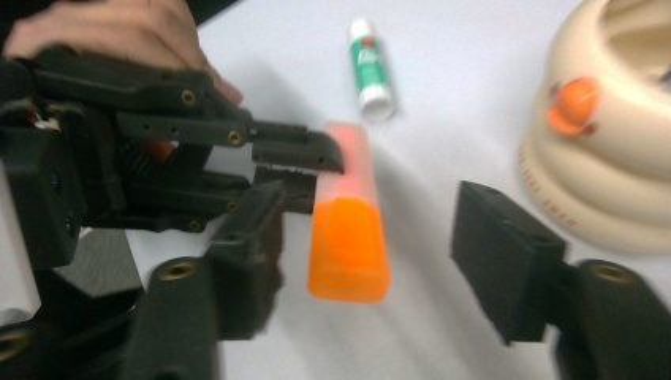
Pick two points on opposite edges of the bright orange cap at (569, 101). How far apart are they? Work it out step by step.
Actual span: about 1.5 cm
Opposite edges: (556, 95), (591, 113)
Apparent span = sqrt((591 - 556)^2 + (113 - 95)^2) = 39 px
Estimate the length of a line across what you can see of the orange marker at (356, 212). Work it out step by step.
Actual span: about 2.5 cm
Opposite edges: (314, 212), (379, 212)
Apparent span = 379 - 314 = 65 px
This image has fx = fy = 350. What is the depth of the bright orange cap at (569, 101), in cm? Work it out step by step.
Depth = focal length * actual span / apparent span = 350 * 1.5 / 39 = 13.5 cm
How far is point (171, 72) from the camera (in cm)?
13.0
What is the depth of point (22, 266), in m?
0.118
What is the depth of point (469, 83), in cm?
25.9
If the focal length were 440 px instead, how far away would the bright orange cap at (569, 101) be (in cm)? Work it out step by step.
Depth = focal length * actual span / apparent span = 440 * 1.5 / 39 = 16.9 cm
